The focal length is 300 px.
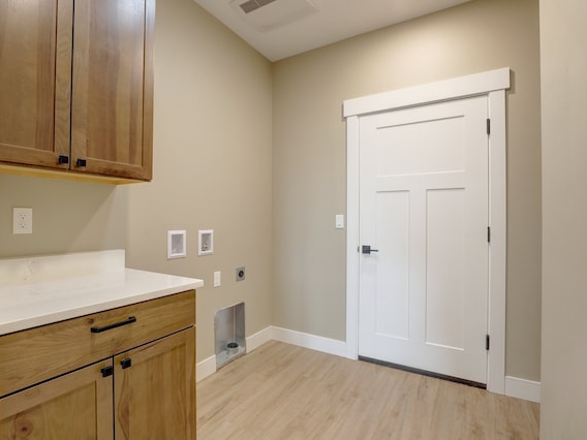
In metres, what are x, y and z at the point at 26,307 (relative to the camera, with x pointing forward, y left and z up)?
(0.96, 0.88, -0.29)

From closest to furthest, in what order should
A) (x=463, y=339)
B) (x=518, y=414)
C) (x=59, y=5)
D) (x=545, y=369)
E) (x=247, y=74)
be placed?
1. (x=59, y=5)
2. (x=545, y=369)
3. (x=518, y=414)
4. (x=463, y=339)
5. (x=247, y=74)

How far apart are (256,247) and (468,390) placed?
1912 mm

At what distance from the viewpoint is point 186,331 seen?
1.36 metres

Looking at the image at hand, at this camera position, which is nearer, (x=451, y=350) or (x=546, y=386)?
(x=546, y=386)

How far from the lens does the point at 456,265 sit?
2.26 meters

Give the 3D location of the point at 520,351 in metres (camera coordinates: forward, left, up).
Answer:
(2.07, -1.49, -0.87)

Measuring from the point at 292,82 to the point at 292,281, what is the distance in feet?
6.24

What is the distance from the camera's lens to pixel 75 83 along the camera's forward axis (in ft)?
3.91

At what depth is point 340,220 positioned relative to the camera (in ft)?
8.74

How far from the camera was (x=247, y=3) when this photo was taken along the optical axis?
2163 millimetres

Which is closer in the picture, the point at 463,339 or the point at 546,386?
the point at 546,386

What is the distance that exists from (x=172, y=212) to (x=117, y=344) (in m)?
1.06

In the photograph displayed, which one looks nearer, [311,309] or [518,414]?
[518,414]

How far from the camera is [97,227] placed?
1.60m

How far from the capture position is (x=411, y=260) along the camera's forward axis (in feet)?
7.83

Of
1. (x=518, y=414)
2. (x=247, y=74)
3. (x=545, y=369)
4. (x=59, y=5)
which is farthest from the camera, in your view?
(x=247, y=74)

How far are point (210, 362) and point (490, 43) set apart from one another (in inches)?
119

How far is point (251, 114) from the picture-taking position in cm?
275

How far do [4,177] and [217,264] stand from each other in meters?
1.40

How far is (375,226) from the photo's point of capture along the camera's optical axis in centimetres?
252

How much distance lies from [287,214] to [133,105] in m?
1.73

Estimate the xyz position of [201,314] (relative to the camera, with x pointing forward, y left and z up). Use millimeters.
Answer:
(2215, 687, -700)
